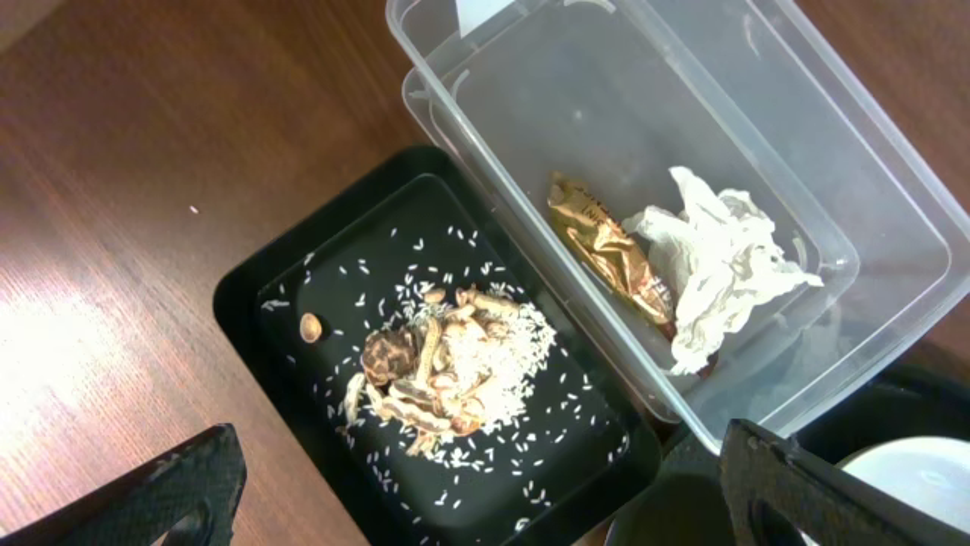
Prompt: Let's figure out how wide the foil wrapper is. In mm, please.
Response: Approximately 33mm.

Prompt: How much length does the foil wrapper have? In mm, please.
Response: Approximately 119mm.

Prompt: Which is further off, the shallow black tray or the white tissue?
Response: The shallow black tray.

